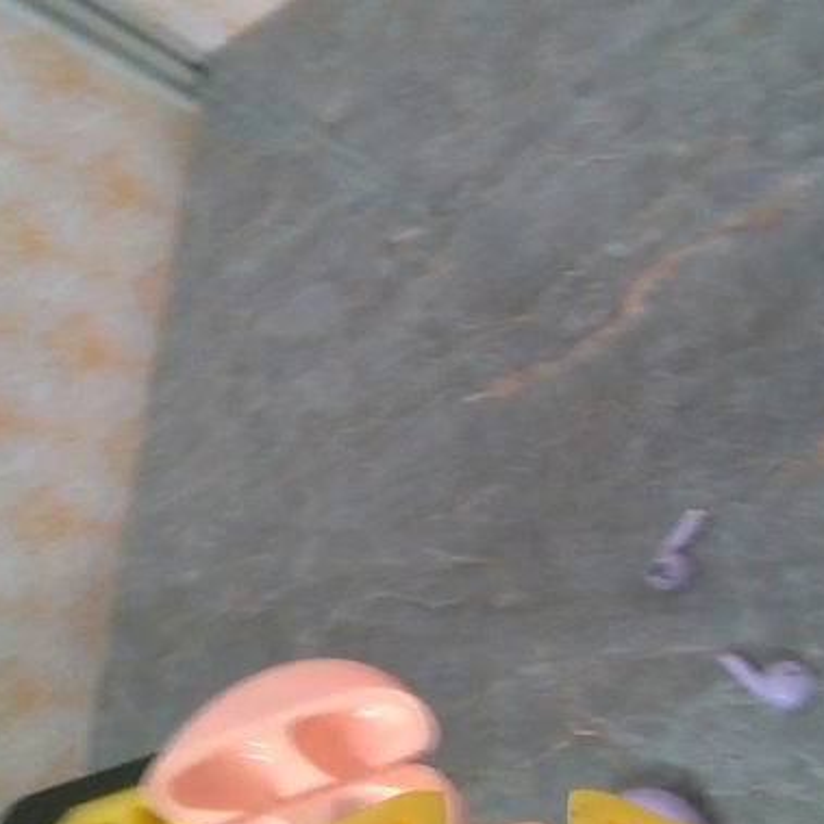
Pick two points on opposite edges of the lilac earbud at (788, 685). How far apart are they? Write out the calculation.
Physical span ≈ 2.8 cm
Edge pixels: (735, 678), (817, 689)
Apparent span = √((817 − 735)² + (689 − 678)²) = 83 px
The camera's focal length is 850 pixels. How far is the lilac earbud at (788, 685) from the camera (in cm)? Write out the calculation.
Depth = focal length × physical span ÷ apparent span = 850 × 2.8 ÷ 83 = 28.7 cm
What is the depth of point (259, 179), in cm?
60.0
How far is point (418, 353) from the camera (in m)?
0.45
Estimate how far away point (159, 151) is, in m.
0.74
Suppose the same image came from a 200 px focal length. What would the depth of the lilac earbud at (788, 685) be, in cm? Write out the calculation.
Depth = focal length × physical span ÷ apparent span = 200 × 2.8 ÷ 83 = 6.7 cm
